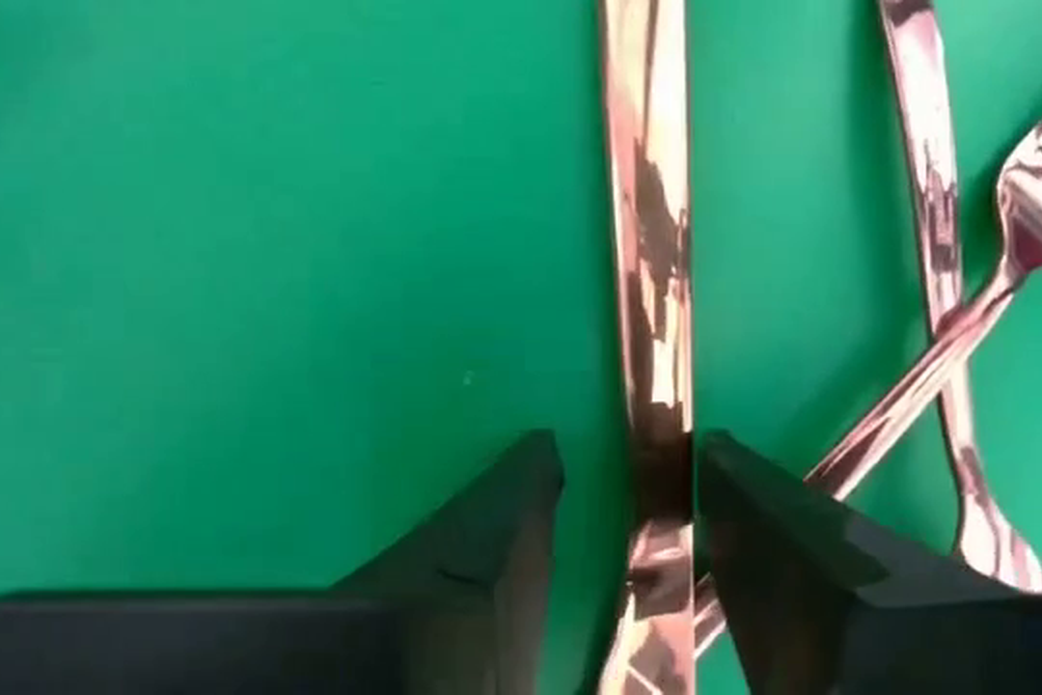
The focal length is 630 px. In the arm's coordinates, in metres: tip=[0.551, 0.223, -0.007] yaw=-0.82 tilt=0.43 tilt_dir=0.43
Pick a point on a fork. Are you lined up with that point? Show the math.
Fork: at (1039, 184)
Where the gripper would land: (619, 456)
Gap right in the picture ≈ 0.060 m
Gap up in the picture ≈ 0.044 m
Picture right, in the arm's axes = (cos(yaw), sin(yaw)) = (cos(-0.82), sin(-0.82)) = (0.682, -0.731)
Picture up, in the arm's axes = (-sin(yaw), cos(yaw)) = (0.731, 0.682)
Move = gap right × picture right + gap up × picture up = 0.060 × (0.682, -0.731) + 0.044 × (0.731, 0.682) = (0.073, -0.014) m
Goal = tip + move = (0.551, 0.223) + (0.073, -0.014) = (0.624, 0.209) m
Distance to move = √(0.073² + (-0.014)²) = 0.074 m
Lined up (within 0.02 m)? 0.074 ≥ 0.02, so no
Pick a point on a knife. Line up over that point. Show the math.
Knife: at (651, 290)
Where the gripper would land: (619, 456)
Gap right in the picture ≈ 0.000 m
Gap up in the picture ≈ 0.026 m
Picture right, in the arm's axes = (cos(yaw), sin(yaw)) = (cos(-0.82), sin(-0.82)) = (0.682, -0.731)
Picture up, in the arm's axes = (-sin(yaw), cos(yaw)) = (0.731, 0.682)
Move = gap right × picture right + gap up × picture up = 0.000 × (0.682, -0.731) + 0.026 × (0.731, 0.682) = (0.019, 0.018) m
Goal = tip + move = (0.551, 0.223) + (0.019, 0.018) = (0.570, 0.241) m
Distance to move = √(0.019² + 0.018²) = 0.026 m
Lined up already (within 0.02 m)? 0.026 ≥ 0.02, so no
